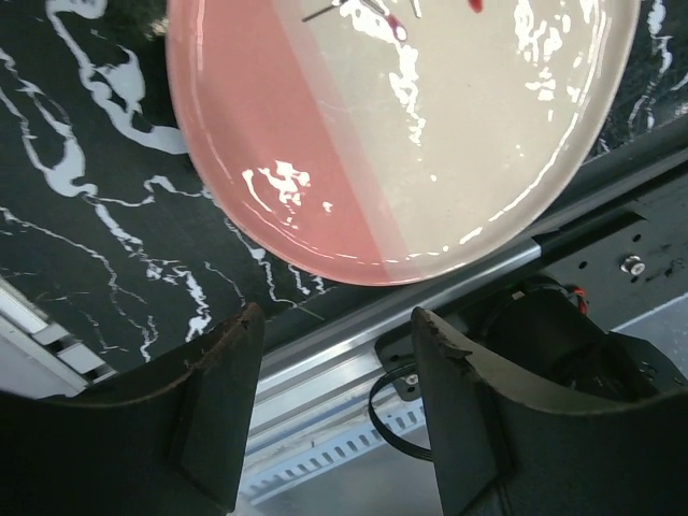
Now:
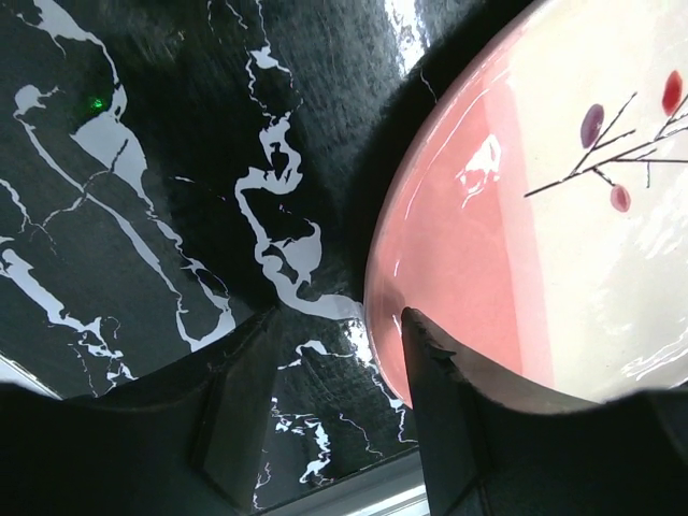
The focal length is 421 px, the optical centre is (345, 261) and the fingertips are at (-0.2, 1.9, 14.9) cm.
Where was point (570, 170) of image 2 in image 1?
out of view
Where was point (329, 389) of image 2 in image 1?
[188, 233]
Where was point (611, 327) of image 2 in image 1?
[436, 170]
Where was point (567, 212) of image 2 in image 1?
[346, 38]
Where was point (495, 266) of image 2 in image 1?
[298, 95]
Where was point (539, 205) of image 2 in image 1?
[318, 31]
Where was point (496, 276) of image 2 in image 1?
[300, 104]
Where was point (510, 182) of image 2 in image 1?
[283, 5]
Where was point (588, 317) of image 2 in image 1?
[407, 156]
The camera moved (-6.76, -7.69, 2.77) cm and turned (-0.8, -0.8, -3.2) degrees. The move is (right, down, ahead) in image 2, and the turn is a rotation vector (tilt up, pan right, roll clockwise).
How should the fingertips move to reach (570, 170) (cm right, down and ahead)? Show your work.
In image 1: out of view, so can't triangulate
Depth ≈ 13.4 cm
Right of the camera = (x - centre x) × depth / focal length = (570 - 345) × 13.4 / 421 = 7.2 cm
Down from the camera = (y - centre y) × depth / focal length = (170 - 261) × 13.4 / 421 = -2.9 cm
Offset = (right, down, depth) - fingertips = (7.2, -2.9, 13.4) - (-0.2, 1.9, 14.9) = (7.4, -4.8, -1.5) cm
Would closing now pinch that exact spot? no
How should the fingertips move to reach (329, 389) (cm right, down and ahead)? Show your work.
In image 1: (188, 233)
Lens distortion: small
With the camera's turn undone = (188, 233) rotated by (0.8, 0.8, 3.2) degrees = (196, 219)
Shift in y = 219 - 389 = -170 px
Pixels from centre = 219 - 261 = -42 px
Depth = (focal length × move down - pixels from centre × move ahead) / shift = (421 × (-7.69) - (-42) × 2.77) / (-170) = (-3237.49 - (-116.34)) / (-170) = -3121.15 / (-170) = 18.4 cm
Right of the camera = (x - centre x) × depth / focal length = (329 - 345) × 18.4 / 421 = -0.7 cm
Down from the camera = (y - centre y) × depth / focal length = (389 - 261) × 18.4 / 421 = 5.6 cm
Offset = (right, down, depth) - fingertips = (-0.7, 5.6, 18.4) - (-0.2, 1.9, 14.9) = (-0.5, 3.7, 3.5) cm
Would closing now pinch that exact spot? no
